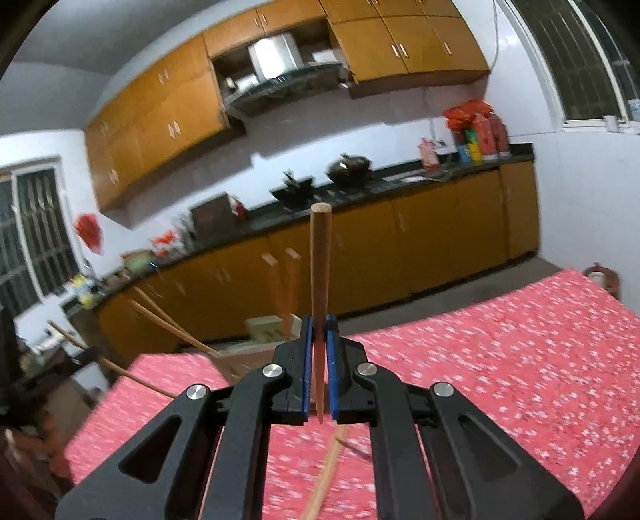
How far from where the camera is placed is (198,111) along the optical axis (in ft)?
4.46

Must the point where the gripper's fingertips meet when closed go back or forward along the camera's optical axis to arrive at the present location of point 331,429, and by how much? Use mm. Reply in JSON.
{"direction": "forward", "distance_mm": 146}

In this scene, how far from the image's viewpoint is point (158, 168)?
5.078 feet

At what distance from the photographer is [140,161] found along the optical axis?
58.77 inches

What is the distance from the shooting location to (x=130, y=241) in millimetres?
2071

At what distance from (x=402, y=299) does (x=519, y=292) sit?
3.846ft

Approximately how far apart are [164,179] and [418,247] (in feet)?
7.29

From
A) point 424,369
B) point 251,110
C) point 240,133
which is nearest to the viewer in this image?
point 424,369

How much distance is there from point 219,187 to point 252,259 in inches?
33.67

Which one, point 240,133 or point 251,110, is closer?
point 251,110

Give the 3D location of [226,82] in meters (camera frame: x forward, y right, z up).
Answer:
(1.488, -0.741, 1.413)

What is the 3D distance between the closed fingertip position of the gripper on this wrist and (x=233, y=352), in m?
0.20

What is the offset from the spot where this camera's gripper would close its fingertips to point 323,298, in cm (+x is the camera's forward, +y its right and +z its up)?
(-3.3, 0.1, 2.1)

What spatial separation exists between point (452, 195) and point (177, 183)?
2197mm

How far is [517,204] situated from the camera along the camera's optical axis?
4.054ft

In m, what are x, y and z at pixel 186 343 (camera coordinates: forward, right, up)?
(1.821, -1.152, -0.725)

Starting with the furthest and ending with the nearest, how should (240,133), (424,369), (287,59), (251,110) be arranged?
(240,133) → (251,110) → (287,59) → (424,369)

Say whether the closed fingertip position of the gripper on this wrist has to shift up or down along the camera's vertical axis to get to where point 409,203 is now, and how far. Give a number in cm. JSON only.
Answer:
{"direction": "up", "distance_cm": 35.6}

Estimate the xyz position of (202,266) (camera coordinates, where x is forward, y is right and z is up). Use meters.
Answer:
(1.520, -0.784, -0.046)

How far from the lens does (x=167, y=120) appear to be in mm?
1379

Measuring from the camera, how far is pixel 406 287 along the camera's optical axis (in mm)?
1493

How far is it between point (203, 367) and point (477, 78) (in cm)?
244.3

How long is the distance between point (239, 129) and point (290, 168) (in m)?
0.51

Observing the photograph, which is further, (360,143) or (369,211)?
(360,143)

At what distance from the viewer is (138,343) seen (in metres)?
1.35

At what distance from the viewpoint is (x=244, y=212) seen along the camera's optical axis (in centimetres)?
189.7

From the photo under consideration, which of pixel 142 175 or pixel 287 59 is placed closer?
pixel 287 59
